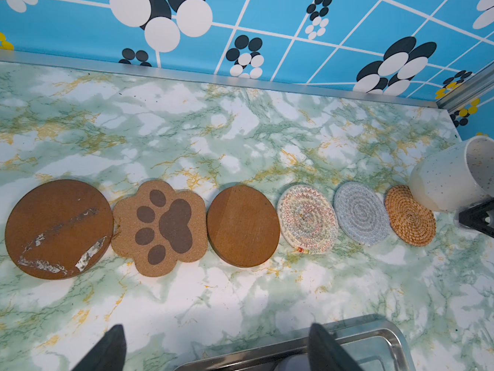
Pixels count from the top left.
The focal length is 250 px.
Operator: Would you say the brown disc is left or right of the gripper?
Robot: Left.
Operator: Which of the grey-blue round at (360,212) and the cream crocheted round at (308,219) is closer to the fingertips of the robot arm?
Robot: The cream crocheted round.
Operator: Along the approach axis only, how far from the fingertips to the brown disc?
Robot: 0.182 meters.
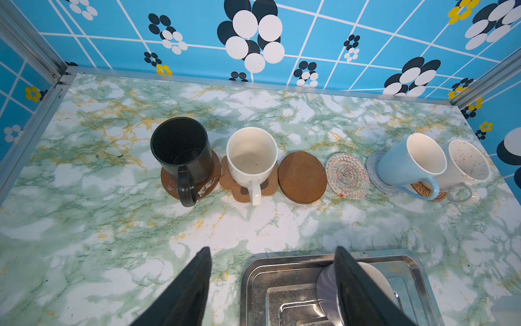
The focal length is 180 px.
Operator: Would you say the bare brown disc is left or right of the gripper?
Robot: Right.
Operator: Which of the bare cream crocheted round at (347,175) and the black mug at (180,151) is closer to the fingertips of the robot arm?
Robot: The black mug.
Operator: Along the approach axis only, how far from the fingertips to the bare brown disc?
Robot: 0.269 meters.
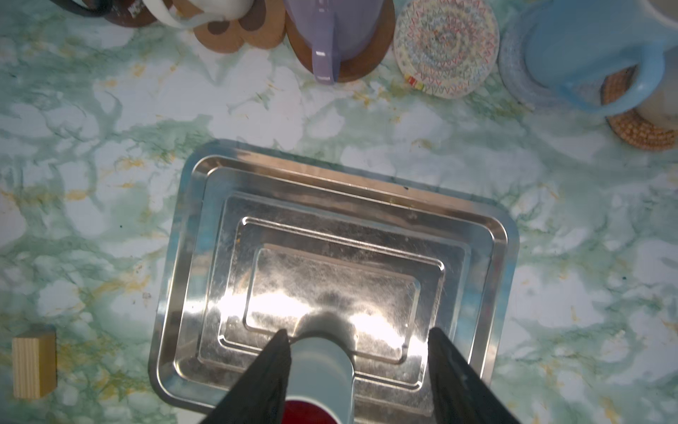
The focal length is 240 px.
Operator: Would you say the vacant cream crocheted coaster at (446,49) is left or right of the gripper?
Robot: Right.
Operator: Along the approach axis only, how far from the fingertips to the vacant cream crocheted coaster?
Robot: 0.225 meters.
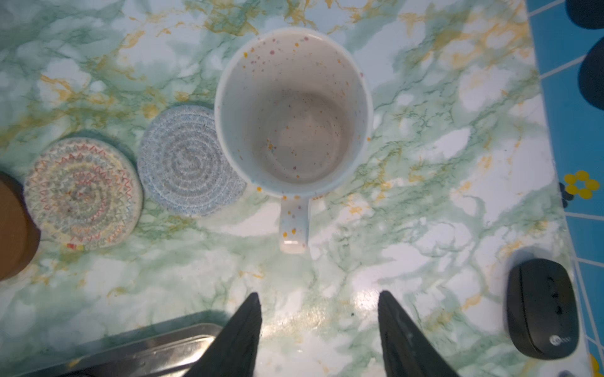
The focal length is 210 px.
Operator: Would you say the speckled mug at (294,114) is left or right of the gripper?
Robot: Left.
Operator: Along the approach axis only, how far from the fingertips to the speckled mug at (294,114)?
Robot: 0.150 meters.
